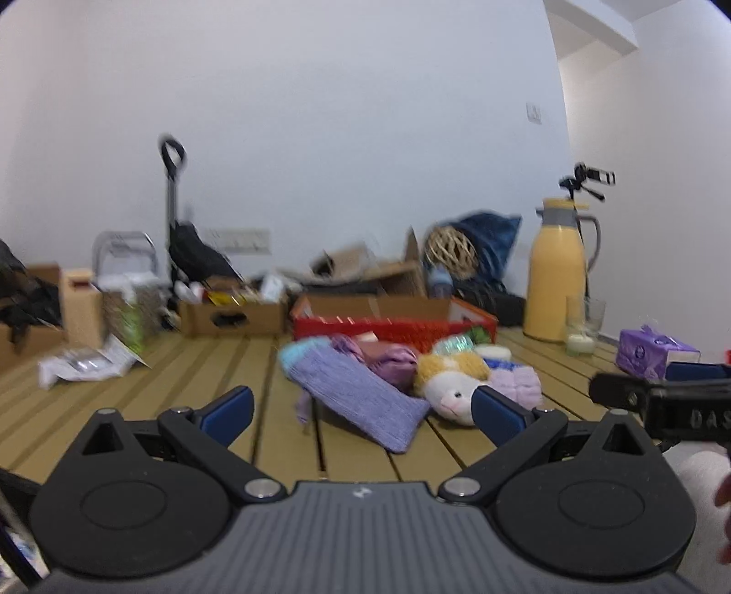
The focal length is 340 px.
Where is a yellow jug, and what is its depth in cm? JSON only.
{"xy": [557, 275], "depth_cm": 62.8}
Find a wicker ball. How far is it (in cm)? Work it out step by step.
Position in the image: (447, 248)
Opposite edges: (427, 238), (477, 264)
Size in pixels = √((477 − 427)² + (264 − 238)²) = 56 px
Real size ≈ 20.4 cm
Distance from the camera = focal length × real size / size in pixels = 340 × 20.4 / 56 = 123.9 cm
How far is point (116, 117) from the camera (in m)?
0.97
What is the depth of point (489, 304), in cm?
76.9
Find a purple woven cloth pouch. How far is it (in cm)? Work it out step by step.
Position in the image: (341, 382)
Opposite edges: (297, 362), (415, 430)
Size in pixels = √((415 − 297)² + (430 − 362)²) = 136 px
Real size ≈ 13.4 cm
Distance from the camera = focal length × real size / size in pixels = 340 × 13.4 / 136 = 33.5 cm
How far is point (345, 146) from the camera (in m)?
1.19
